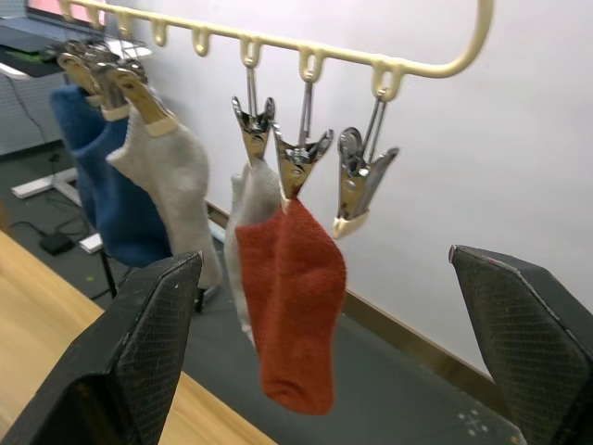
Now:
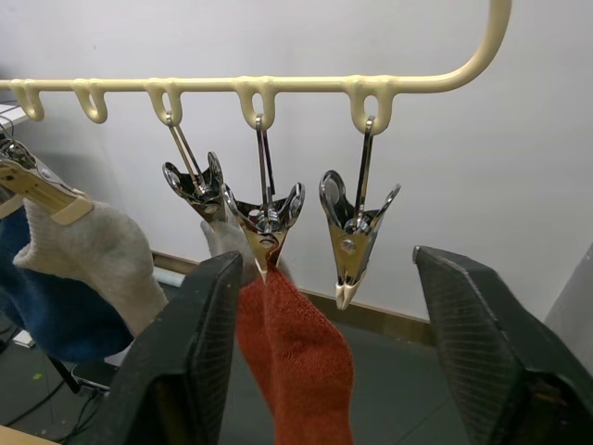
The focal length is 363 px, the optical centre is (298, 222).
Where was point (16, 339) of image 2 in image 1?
[82, 243]
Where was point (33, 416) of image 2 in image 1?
hidden
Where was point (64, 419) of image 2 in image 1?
hidden
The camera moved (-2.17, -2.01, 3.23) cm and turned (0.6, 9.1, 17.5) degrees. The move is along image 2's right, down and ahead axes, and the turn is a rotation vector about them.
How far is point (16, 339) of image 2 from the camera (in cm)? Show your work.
Match in image 1: (82, 243)
Lens distortion: too large to triangulate
Depth ≈ 109.3 cm
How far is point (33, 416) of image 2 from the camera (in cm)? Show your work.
Match in image 1: hidden, so can't triangulate
Depth ≈ 92.3 cm
